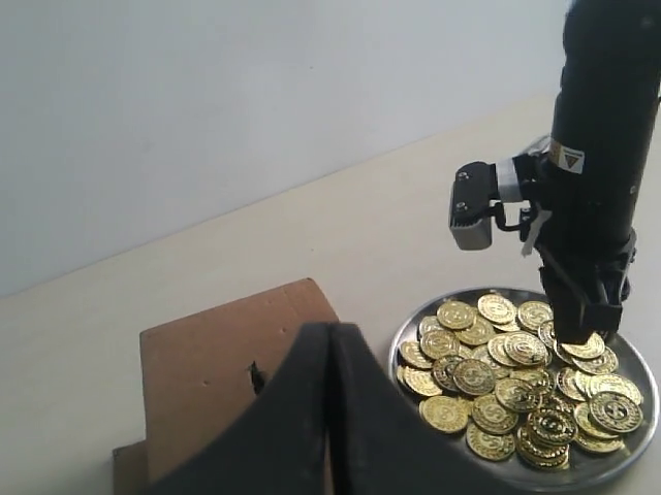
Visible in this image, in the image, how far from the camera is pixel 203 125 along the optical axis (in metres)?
0.647

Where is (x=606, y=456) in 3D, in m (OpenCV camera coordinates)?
(0.195, 0.163, 0.360)

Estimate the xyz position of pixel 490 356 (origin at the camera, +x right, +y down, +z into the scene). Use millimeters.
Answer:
(140, 114, 443)

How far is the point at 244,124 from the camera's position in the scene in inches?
26.54

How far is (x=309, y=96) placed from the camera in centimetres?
70.6

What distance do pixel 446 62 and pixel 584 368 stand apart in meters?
0.540

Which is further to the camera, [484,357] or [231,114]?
[231,114]

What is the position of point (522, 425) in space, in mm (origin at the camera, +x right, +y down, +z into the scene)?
(146, 152, 388)

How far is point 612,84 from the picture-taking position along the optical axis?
280 millimetres

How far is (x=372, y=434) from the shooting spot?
0.072 meters

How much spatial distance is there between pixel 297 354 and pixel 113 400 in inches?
16.94

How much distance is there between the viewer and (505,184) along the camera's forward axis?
0.364 metres

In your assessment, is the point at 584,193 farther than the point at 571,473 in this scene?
No

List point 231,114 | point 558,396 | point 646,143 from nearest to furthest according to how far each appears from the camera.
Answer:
1. point 646,143
2. point 558,396
3. point 231,114

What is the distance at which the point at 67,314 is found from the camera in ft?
1.880

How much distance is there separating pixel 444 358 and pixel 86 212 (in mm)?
451

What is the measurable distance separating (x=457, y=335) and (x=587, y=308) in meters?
0.140

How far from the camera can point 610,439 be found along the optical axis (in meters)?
0.367

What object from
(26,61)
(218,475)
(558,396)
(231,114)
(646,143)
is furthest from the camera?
(231,114)

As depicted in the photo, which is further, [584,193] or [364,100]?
[364,100]

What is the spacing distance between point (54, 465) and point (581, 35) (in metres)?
0.483

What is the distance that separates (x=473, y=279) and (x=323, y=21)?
38.4cm

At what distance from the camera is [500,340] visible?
1.487 ft
